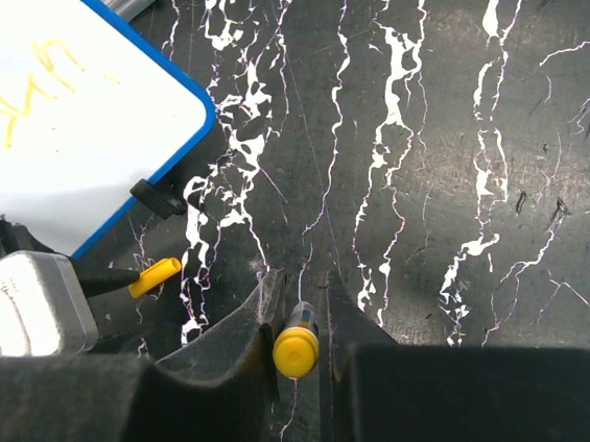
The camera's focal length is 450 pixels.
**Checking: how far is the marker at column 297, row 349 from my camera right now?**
~9.4 cm

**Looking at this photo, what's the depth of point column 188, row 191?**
~33.6 cm

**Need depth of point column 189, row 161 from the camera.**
~33.6 cm

